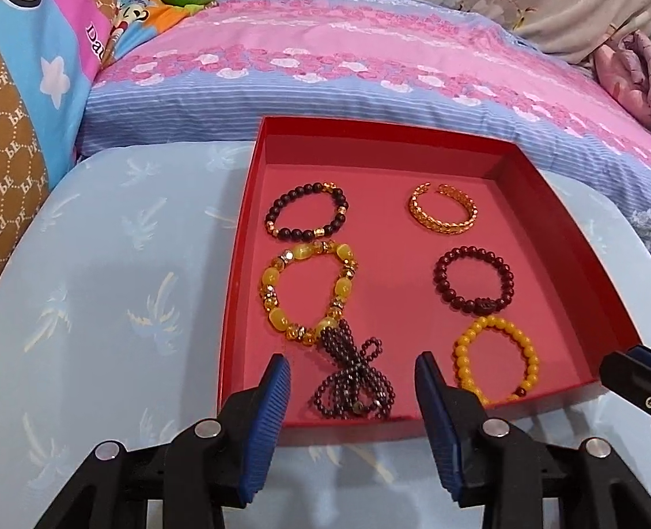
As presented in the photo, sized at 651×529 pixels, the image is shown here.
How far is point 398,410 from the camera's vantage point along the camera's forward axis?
0.175 metres

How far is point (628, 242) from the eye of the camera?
0.975 feet

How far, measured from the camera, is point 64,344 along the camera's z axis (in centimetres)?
17.8

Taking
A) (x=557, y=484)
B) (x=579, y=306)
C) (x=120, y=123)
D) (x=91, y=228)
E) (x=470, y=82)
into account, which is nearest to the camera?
(x=557, y=484)

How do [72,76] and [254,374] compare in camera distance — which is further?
[72,76]

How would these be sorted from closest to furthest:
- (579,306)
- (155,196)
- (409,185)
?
(579,306) → (155,196) → (409,185)

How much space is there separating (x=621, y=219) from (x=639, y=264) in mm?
85

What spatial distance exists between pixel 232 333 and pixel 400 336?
3.97 inches

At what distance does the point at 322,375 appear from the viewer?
0.185 metres

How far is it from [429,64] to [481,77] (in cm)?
9.3

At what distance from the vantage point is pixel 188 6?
0.586 meters

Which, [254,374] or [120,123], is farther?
[120,123]

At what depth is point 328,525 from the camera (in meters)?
0.134

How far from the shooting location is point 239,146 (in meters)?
0.328

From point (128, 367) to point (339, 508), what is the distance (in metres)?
0.137

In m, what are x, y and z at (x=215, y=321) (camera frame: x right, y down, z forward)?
(-0.066, 0.034, 0.203)

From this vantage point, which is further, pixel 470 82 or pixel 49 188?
pixel 470 82

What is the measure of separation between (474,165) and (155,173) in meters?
0.303

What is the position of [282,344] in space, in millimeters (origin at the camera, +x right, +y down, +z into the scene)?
(-25, 45, 195)

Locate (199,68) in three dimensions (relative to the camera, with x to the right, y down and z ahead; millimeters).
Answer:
(-160, -242, 372)

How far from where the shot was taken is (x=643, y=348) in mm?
126

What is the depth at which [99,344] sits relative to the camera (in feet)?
0.598

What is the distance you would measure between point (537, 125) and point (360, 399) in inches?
16.59
